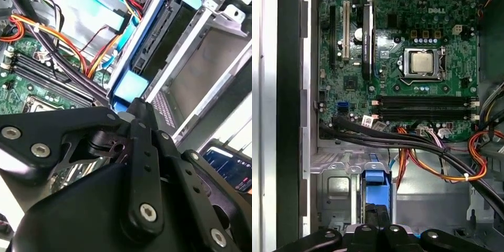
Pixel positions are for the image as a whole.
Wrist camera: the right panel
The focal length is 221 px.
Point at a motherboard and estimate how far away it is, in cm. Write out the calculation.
Location: (407, 62)
Endpoints: (319, 65), (476, 65)
Size in the image = 476 - 319 = 157 px
Physical size ~ 24.3 cm
Depth = focal length * physical size / size in the image = 221 * 24.3 / 157 = 34.2 cm
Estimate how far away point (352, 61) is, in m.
0.337
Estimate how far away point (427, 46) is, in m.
0.336
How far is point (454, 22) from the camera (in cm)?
33.8
